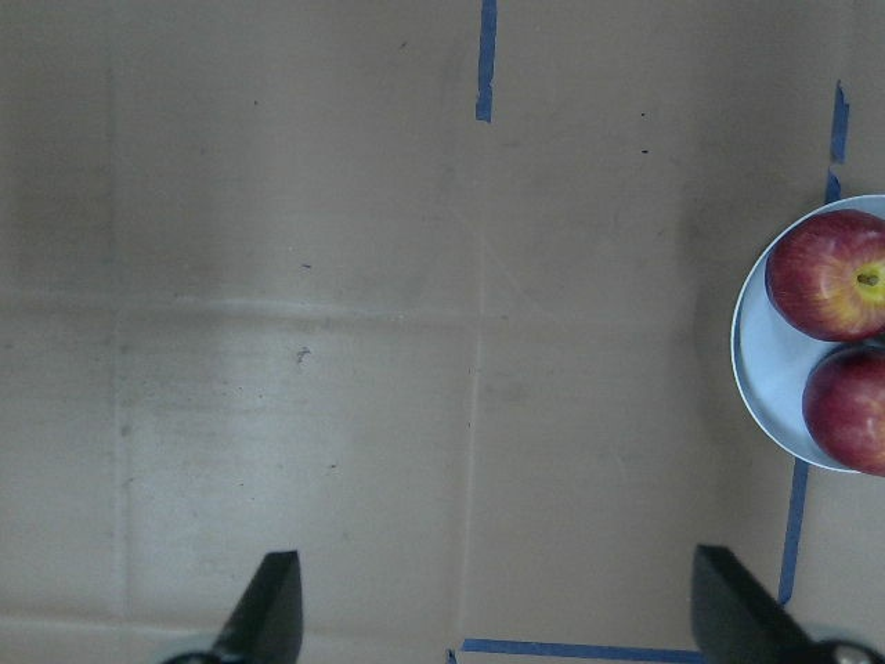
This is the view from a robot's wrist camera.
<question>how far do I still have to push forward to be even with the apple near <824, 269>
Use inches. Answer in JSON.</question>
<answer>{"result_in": 8.4}</answer>
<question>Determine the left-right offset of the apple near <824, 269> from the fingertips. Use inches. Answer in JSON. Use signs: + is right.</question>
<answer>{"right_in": 7.9}</answer>
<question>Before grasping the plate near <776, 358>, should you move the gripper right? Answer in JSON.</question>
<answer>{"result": true}</answer>
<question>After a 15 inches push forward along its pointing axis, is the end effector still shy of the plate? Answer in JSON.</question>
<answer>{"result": false}</answer>
